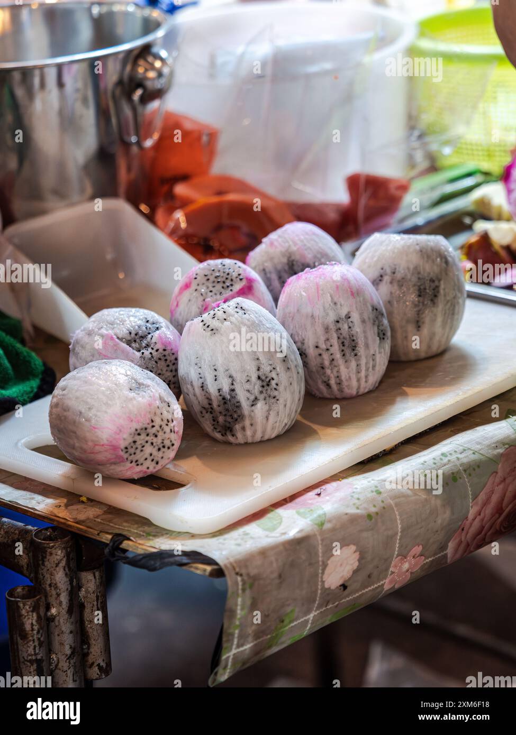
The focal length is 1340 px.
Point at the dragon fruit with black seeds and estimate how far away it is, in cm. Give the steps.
Pixel: (241, 373)
Edges: (217, 307), (263, 439)
Span in the image = √((263 − 217)² + (439 − 307)²) = 140 px
Real span ≈ 9.6 cm
Distance from the camera = focal length × real span / span in the image = 1340 × 9.6 / 140 = 91.9 cm
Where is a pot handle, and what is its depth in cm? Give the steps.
Pixel: (143, 95)
Edges: (134, 143), (151, 46)
Span in the image = √((151 − 134)² + (143 − 46)²) = 98 px
Real span ≈ 9.1 cm
Distance from the camera = focal length × real span / span in the image = 1340 × 9.1 / 98 = 124.4 cm
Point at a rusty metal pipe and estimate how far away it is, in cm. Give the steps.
Pixel: (60, 603)
Edges: (52, 526), (71, 686)
Span in the image = √((71 − 52)² + (686 − 526)²) = 161 px
Real span ≈ 10.4 cm
Distance from the camera = focal length × real span / span in the image = 1340 × 10.4 / 161 = 86.6 cm
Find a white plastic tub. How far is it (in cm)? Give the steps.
Pixel: (97, 262)
Edges: (15, 246), (196, 262)
Span in the image = √((196 − 15)² + (262 − 246)²) = 182 px
Real span ≈ 17.2 cm
Distance from the camera = focal length × real span / span in the image = 1340 × 17.2 / 182 = 126.6 cm
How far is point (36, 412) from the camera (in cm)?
101.1
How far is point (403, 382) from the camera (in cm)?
102.1
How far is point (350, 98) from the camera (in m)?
1.426
